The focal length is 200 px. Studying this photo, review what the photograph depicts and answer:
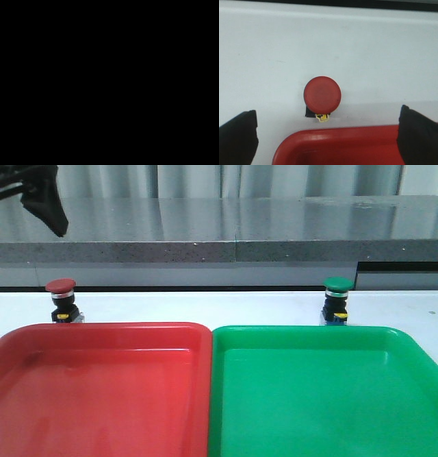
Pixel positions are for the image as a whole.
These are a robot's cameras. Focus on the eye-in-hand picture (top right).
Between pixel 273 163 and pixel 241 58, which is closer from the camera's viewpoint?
pixel 273 163

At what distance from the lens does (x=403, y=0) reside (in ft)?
1.09

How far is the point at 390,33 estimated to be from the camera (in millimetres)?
329

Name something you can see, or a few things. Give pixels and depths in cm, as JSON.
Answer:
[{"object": "red tray", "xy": [352, 132], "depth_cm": 24.7}, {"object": "red button", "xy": [322, 94], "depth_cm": 20.9}]

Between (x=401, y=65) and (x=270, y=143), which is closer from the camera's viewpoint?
(x=270, y=143)

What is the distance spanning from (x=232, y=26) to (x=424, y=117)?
0.28 m

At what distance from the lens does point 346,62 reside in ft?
1.00

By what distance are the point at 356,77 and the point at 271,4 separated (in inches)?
6.74

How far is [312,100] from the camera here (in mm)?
207

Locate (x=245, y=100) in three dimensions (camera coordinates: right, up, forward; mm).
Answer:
(-108, -23, 266)

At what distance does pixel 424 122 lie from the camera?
84 mm

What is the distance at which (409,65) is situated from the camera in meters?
0.32

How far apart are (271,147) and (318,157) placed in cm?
6.1

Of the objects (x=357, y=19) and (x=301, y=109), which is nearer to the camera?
(x=301, y=109)

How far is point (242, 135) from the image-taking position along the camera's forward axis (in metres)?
0.09

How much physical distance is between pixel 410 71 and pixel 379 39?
0.224 feet

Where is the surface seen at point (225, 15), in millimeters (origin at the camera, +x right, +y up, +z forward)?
(-148, 97, 292)

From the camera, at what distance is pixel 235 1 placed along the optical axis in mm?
300
